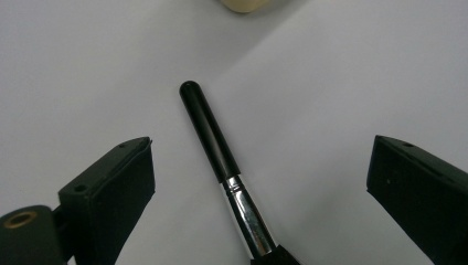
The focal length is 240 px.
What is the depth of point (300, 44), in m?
0.191
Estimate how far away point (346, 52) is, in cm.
18.6
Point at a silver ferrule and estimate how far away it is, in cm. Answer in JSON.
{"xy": [261, 245], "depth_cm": 14.5}
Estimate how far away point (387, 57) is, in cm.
18.2
